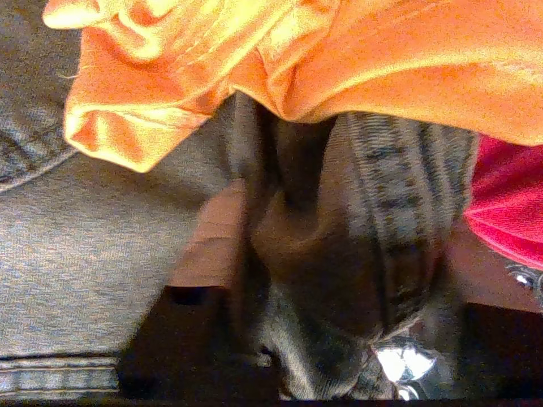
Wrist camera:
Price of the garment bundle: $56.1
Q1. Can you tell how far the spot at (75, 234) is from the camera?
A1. 5.8 inches

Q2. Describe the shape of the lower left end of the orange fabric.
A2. It is a blunt, roughly squared-off flap with rounded corners.

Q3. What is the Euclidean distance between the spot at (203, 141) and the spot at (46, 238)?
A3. 2.9 inches

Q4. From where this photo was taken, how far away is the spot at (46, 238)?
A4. 5.8 inches

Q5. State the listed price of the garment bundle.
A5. The garment bundle is priced at $56.1.

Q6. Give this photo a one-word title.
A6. Laundry

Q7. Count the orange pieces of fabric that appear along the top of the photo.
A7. One

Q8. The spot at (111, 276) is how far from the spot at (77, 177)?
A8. 1.6 inches

